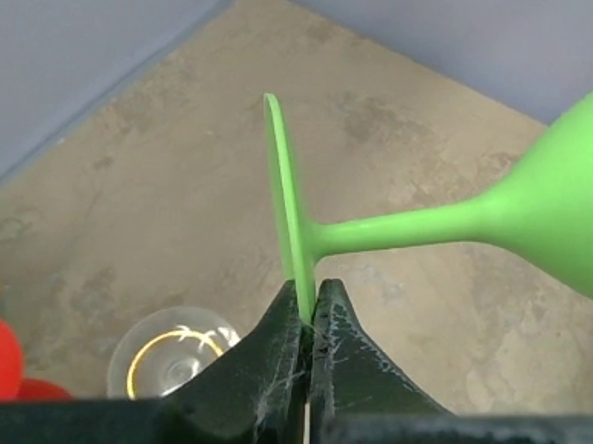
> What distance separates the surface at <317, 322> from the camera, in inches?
Somewhere near 4.5 inches.
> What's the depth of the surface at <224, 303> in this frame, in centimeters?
It's about 66.1 centimeters away.
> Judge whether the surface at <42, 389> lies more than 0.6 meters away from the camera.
No.
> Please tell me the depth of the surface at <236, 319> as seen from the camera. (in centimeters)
Approximately 65.2 centimeters.
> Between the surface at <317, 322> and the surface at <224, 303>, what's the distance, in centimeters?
Estimated: 55.7 centimeters.
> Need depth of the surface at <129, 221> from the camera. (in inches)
Close to 28.2 inches.
